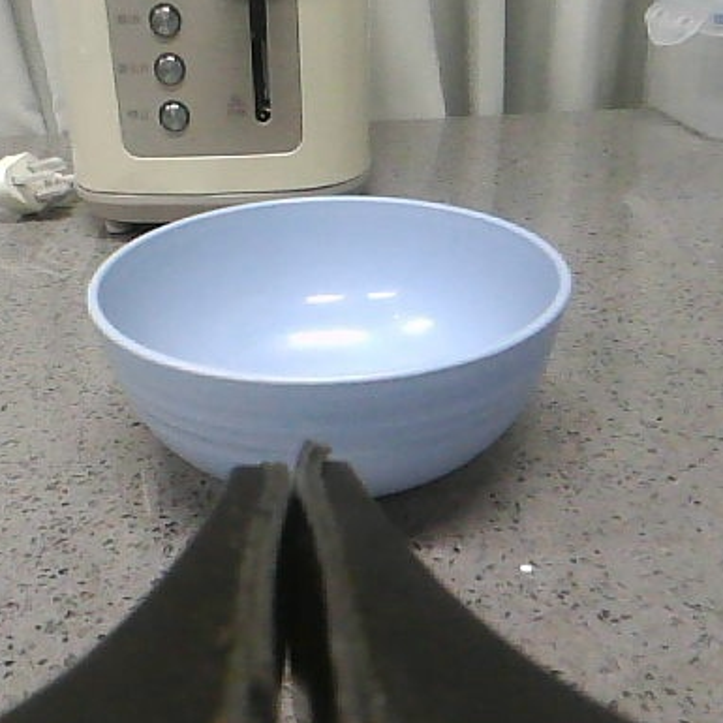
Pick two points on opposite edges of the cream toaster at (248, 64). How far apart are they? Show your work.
Actual size ≈ 14.1 cm
Edges: (60, 66), (366, 64)
Apparent size = √((366 − 60)² + (66 − 64)²) = 306 px
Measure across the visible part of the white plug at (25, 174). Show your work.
Actual size ≈ 3.4 cm
Edges: (21, 152), (34, 215)
Apparent size = √((34 − 21)² + (215 − 152)²) = 64 px
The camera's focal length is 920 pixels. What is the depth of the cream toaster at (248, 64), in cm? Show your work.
Distance = focal length × actual size ÷ apparent size = 920 × 14.1 ÷ 306 = 42.4 cm
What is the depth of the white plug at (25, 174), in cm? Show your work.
Distance = focal length × actual size ÷ apparent size = 920 × 3.4 ÷ 64 = 48.9 cm
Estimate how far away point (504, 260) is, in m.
0.288
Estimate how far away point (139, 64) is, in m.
0.410
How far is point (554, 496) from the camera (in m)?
0.253
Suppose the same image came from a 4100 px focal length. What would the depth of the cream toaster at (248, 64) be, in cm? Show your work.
Distance = focal length × actual size ÷ apparent size = 4100 × 14.1 ÷ 306 = 188.9 cm
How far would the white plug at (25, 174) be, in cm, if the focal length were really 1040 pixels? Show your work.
Distance = focal length × actual size ÷ apparent size = 1040 × 3.4 ÷ 64 = 55.2 cm
